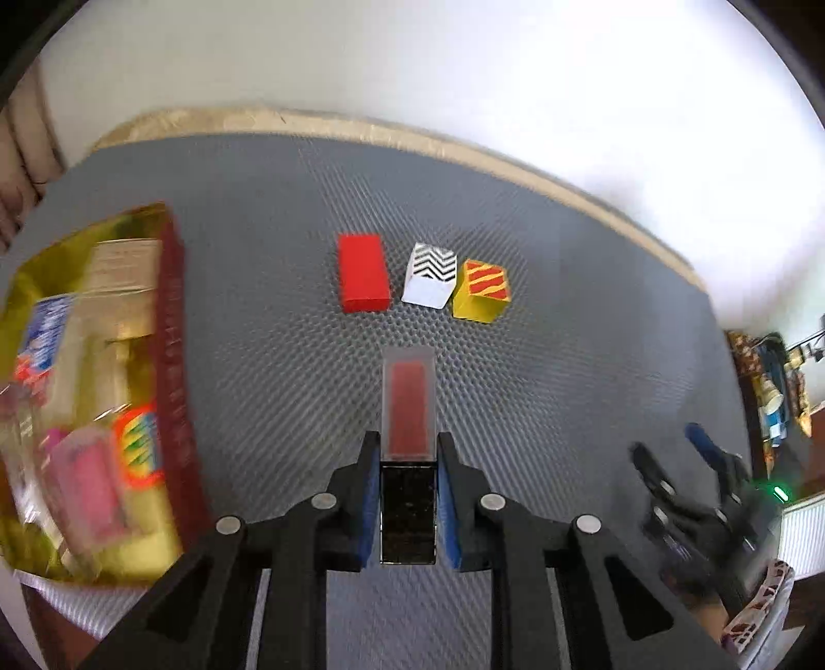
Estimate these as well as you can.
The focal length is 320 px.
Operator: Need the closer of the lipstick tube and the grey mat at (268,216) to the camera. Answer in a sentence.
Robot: The lipstick tube is nearer the lens.
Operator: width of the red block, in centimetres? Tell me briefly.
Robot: Probably around 3.1 centimetres.
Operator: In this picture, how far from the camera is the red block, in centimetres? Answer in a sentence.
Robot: The red block sits about 19.4 centimetres away.
